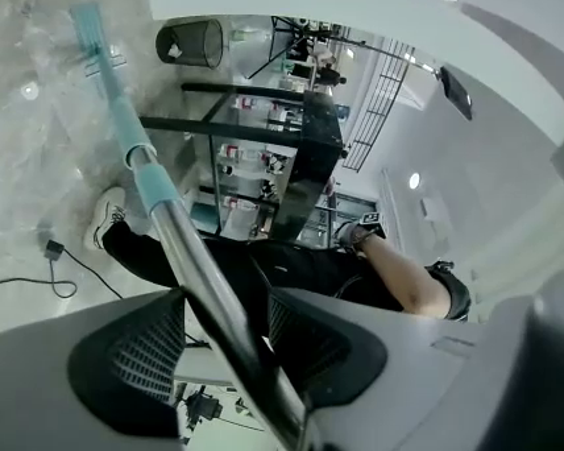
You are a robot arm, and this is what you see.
(1) what depth is the spot at pixel (274, 28) at
Solution: 92.3 cm
(2) How far from the camera would you say the spot at pixel (194, 40) is?
Solution: 56.9 cm
(3) Relative to the camera, is the spot at pixel (58, 162) nearer than the spot at pixel (132, 277)?
Solution: yes
